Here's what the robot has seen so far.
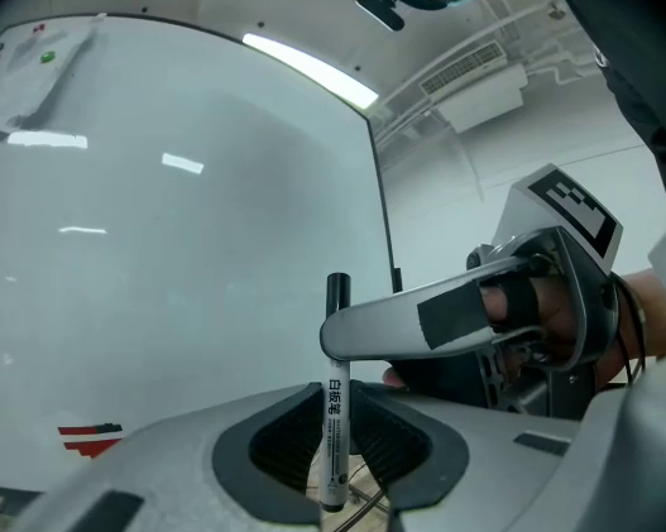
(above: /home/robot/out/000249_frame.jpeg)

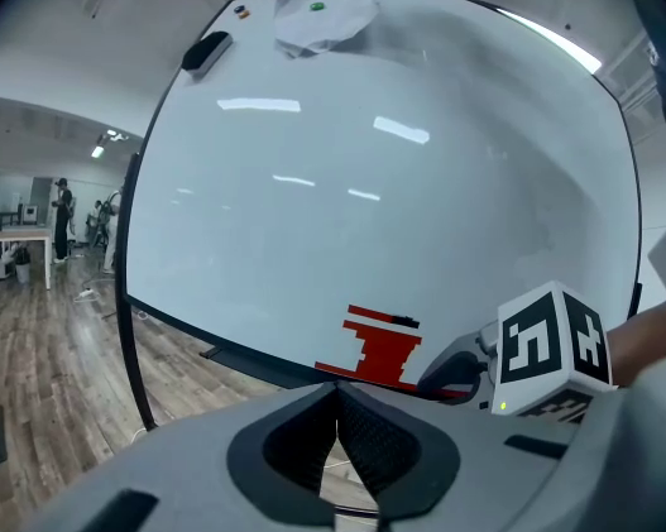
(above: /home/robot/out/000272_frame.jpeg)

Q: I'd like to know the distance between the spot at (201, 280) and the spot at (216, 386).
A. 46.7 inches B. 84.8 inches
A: A
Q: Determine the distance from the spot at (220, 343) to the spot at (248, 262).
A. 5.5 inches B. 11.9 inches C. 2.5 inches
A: A
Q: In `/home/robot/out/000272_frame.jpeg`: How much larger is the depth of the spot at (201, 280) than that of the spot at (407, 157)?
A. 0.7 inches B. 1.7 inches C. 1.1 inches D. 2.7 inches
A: B
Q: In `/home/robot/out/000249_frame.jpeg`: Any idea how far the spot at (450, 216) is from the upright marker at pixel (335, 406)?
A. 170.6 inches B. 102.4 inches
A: B
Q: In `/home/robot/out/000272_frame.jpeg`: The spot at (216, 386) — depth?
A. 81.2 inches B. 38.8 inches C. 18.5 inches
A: B
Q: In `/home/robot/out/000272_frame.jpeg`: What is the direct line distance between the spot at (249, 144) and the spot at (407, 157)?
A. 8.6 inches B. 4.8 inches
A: A
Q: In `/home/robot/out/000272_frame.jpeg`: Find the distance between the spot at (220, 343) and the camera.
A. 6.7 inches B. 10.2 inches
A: B
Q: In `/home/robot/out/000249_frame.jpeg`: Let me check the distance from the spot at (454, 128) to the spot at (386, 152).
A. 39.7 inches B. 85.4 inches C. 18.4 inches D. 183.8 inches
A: A
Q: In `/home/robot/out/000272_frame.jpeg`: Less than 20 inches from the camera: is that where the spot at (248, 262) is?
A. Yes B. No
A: A
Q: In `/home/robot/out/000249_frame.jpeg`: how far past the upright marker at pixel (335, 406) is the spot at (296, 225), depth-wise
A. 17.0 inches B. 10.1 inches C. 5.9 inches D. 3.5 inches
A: B
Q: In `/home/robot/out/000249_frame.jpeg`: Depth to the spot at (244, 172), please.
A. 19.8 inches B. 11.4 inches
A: B
